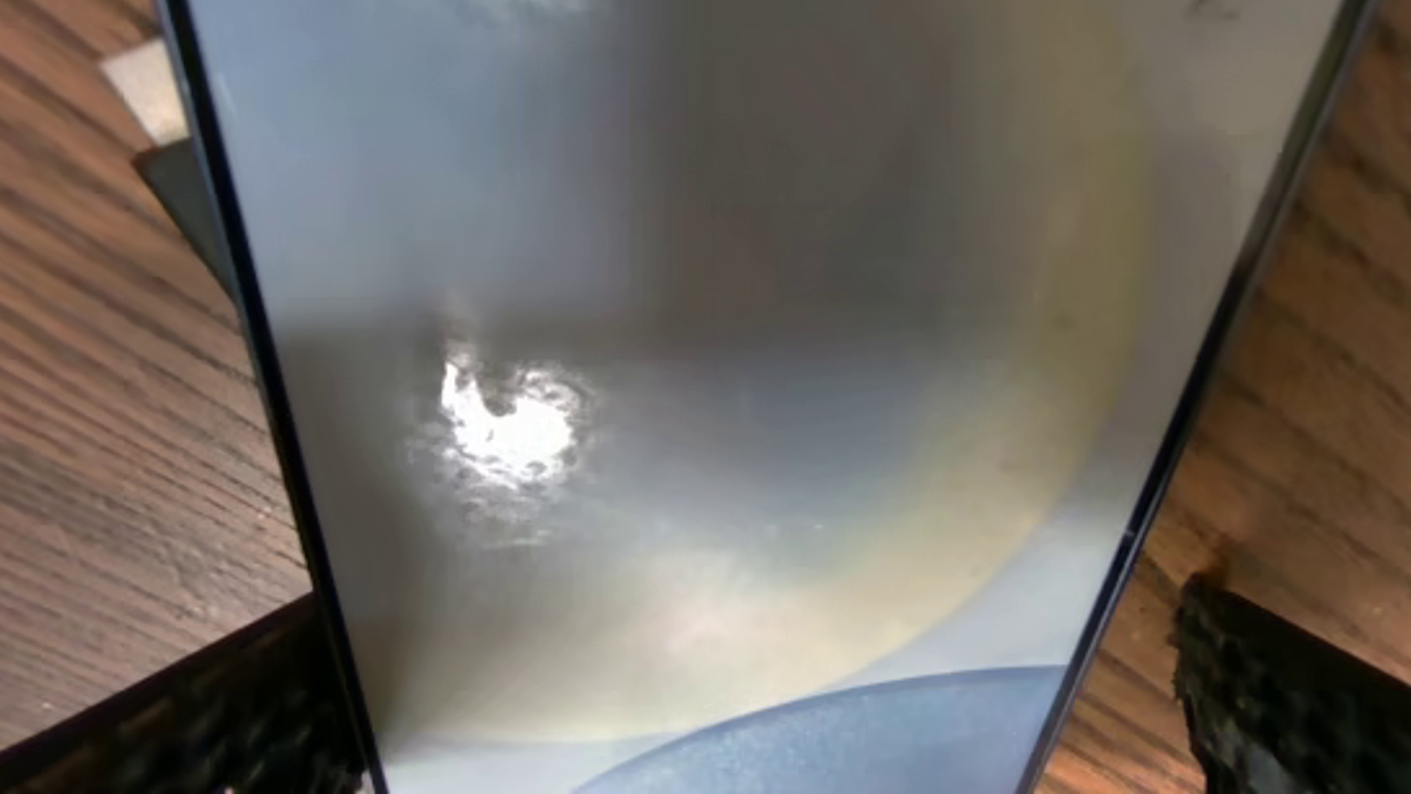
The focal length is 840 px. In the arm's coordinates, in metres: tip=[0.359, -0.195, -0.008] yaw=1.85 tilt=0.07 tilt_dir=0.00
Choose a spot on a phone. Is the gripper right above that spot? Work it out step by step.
Phone: pixel (753, 171)
Where the gripper would land: (779, 628)
Gap right in the picture ≈ -0.002 m
Gap up in the picture ≈ 0.057 m
Picture right, in the arm's axes = (cos(yaw), sin(yaw)) = (cos(1.85), sin(1.85)) = (-0.276, 0.961)
Picture up, in the arm's axes = (-sin(yaw), cos(yaw)) = (-0.961, -0.276)
Move = gap right × picture right + gap up × picture up = -0.002 × (-0.276, 0.961) + 0.057 × (-0.961, -0.276) = (-0.054, -0.018) m
Target = tip + move = (0.359, -0.195) + (-0.054, -0.018) = (0.305, -0.213) m
Length of the move = √((-0.054)² + (-0.018)²) = 0.057 m
Lined up (within 0.02 m)? 0.057 ≥ 0.02, so no
